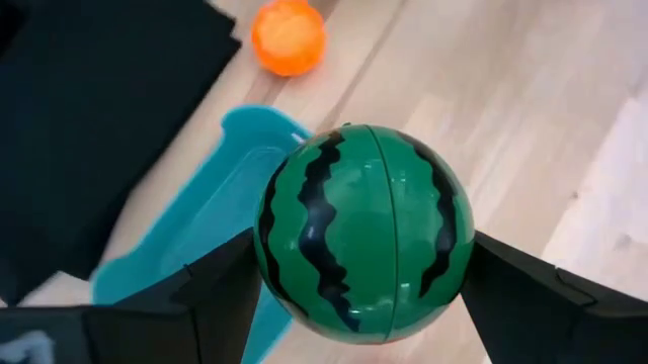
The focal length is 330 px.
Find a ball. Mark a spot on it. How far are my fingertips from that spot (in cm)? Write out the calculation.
Where the fingertips would meet: pixel (357, 238), depth ≈ 10.9 cm
Ball: pixel (366, 231), depth ≈ 6.6 cm
Forward = object depth - fingertip depth = 6.6 - 10.9 = -4.3 cm
Right of the fingertips ≈ -0.2 cm
Down from the fingertips ≈ -0.9 cm
Total distance = √(forward² + right² + down²) = √((-4.3)² + (-0.2)² + (-0.9)²) = 4.4 cm
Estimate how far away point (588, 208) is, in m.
0.245
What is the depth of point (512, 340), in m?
0.074
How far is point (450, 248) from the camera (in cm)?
7.0
